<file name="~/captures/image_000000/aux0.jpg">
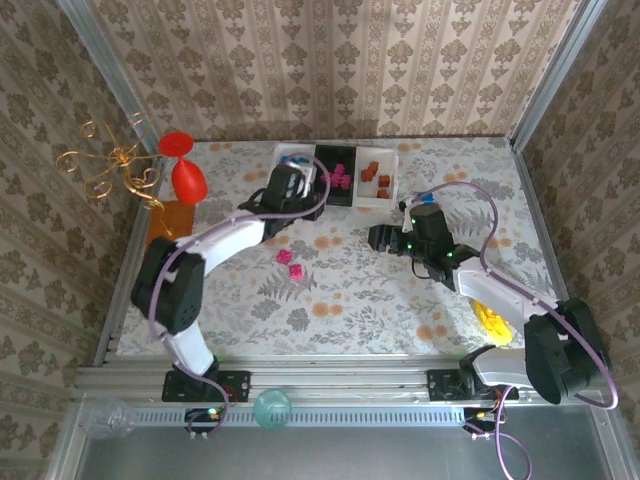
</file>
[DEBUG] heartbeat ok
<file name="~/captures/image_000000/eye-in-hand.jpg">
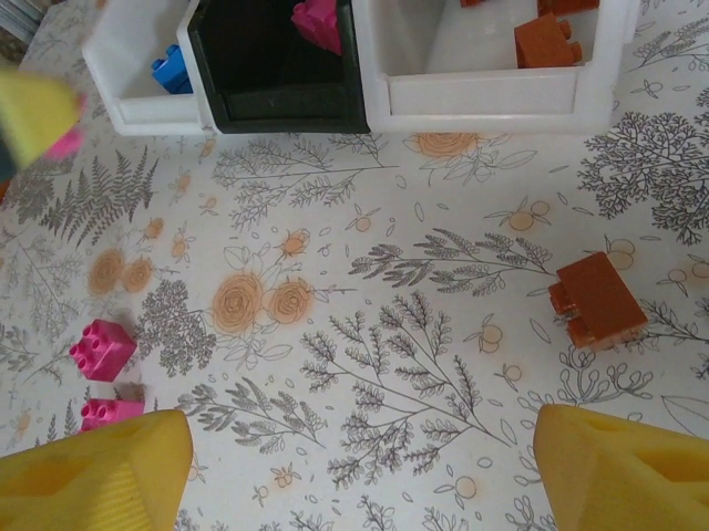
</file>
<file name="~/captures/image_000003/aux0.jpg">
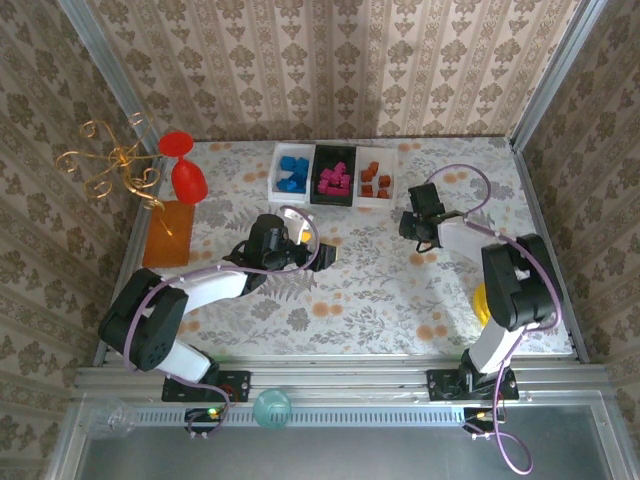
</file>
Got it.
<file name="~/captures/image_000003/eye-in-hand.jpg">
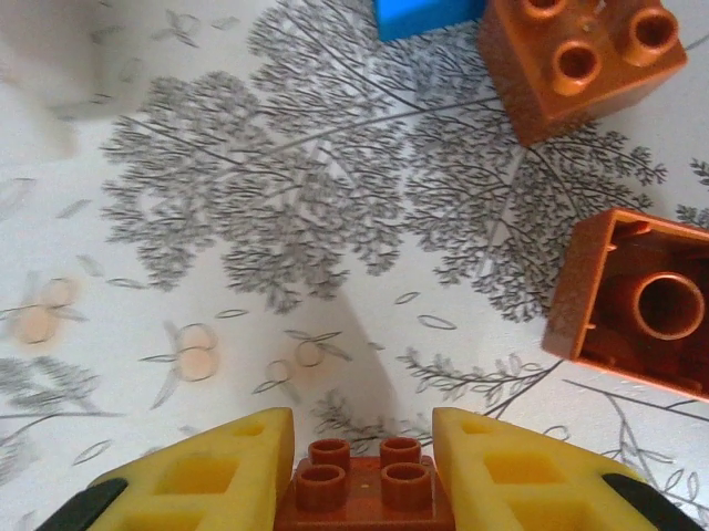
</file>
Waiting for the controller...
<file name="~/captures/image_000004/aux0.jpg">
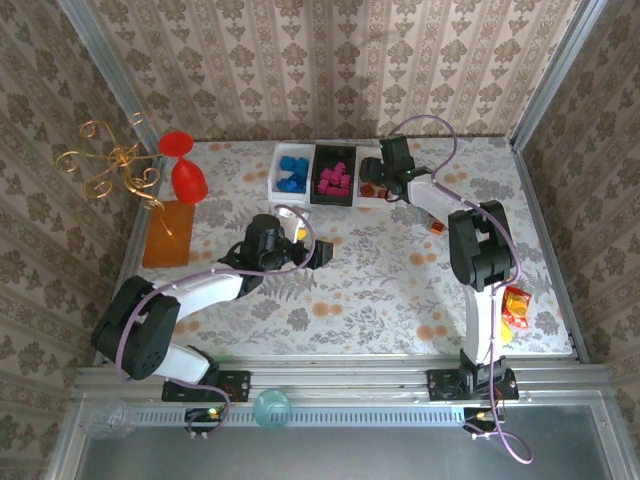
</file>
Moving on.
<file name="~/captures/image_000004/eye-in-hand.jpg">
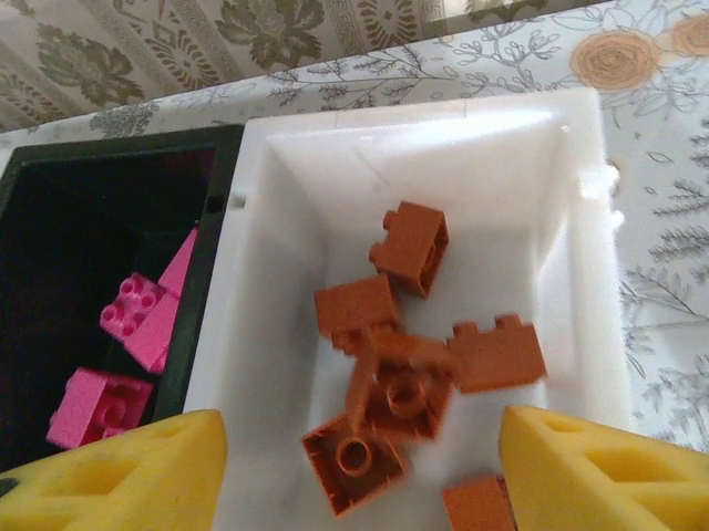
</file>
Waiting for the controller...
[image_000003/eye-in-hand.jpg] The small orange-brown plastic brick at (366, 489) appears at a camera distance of 8.2 cm.
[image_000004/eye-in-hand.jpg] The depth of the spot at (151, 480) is 6.3 cm.
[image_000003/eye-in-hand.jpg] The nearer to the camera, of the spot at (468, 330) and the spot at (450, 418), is the spot at (450, 418).
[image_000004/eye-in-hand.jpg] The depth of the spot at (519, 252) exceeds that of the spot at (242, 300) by 5.5 cm.
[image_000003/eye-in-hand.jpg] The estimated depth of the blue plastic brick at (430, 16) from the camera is 10.7 cm.
